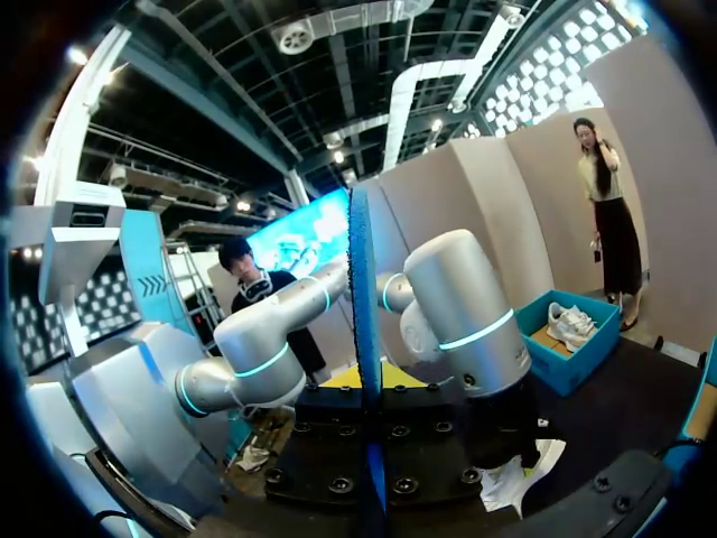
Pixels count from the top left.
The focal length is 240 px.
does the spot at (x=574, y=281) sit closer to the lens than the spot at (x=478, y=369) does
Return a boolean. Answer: False
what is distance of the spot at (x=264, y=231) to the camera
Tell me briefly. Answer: Estimated at 1.78 metres.
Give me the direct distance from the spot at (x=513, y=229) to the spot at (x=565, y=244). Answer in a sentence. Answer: I get 0.64 metres.
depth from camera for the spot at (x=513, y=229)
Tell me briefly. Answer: Approximately 1.72 metres.
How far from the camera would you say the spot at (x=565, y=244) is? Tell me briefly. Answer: About 1.68 metres from the camera.
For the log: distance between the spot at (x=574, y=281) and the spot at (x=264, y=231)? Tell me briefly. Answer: ~2.90 metres
